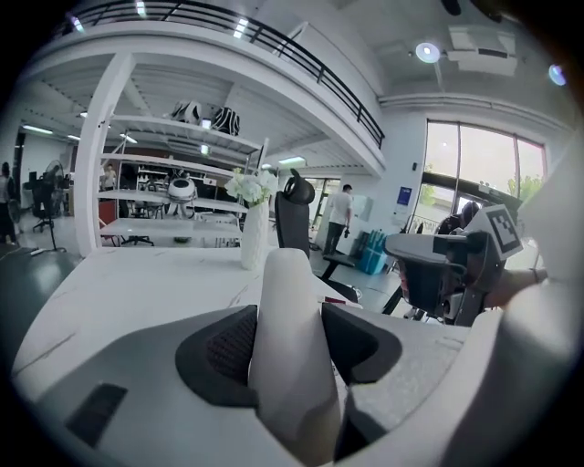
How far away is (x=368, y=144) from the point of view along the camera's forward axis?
2397 millimetres

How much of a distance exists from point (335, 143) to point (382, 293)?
3228 millimetres

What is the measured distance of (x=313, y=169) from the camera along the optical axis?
494.1cm

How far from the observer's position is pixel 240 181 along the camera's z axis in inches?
11.84

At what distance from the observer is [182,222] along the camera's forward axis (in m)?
1.81

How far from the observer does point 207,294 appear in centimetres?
25.3

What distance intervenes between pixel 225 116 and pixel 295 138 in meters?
2.25

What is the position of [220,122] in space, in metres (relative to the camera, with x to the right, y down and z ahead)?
(-0.782, -1.245, 1.189)

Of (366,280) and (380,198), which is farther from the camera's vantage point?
(380,198)

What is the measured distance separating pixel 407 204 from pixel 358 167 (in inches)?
70.38

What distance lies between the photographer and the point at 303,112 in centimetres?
162.9

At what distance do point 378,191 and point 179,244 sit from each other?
470.5cm

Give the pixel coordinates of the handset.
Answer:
[285, 293]

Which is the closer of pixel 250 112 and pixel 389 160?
pixel 250 112

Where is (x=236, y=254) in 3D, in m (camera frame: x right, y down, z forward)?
(-0.187, 0.072, 0.458)

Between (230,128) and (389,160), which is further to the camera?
(389,160)

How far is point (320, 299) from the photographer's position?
0.717 ft

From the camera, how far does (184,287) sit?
24.6cm
